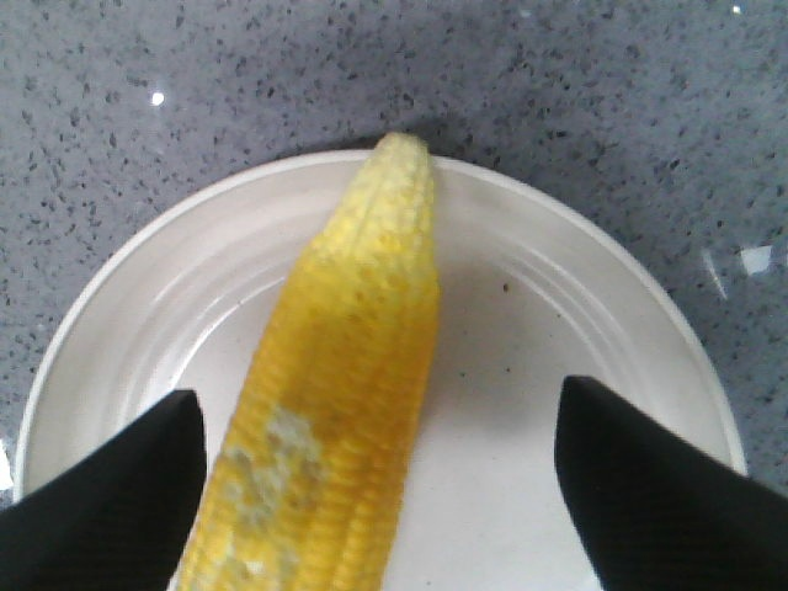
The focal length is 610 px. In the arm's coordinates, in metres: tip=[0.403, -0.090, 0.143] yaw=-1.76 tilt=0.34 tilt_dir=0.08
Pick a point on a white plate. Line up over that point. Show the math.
White plate: pixel (548, 302)
Going straight down, the gripper lands at: (386, 400)
Gap right in the picture ≈ 0.043 m
Gap up in the picture ≈ 0.019 m
Picture right, in the arm's axes = (cos(yaw), sin(yaw)) = (cos(-1.76), sin(-1.76)) = (-0.188, -0.982)
Picture up, in the arm's axes = (-sin(yaw), cos(yaw)) = (0.982, -0.188)
Move = gap right · picture right + gap up · picture up = 0.043 · (-0.188, -0.982) + 0.019 · (0.982, -0.188) = (0.011, -0.046) m
Target = tip + move = (0.403, -0.090) + (0.011, -0.046) = (0.414, -0.136) m
Length of the move = √(0.011² + (-0.046)²) = 0.047 m
Lined up before moving (within 0.02 m)? 0.047 ≥ 0.02, so no
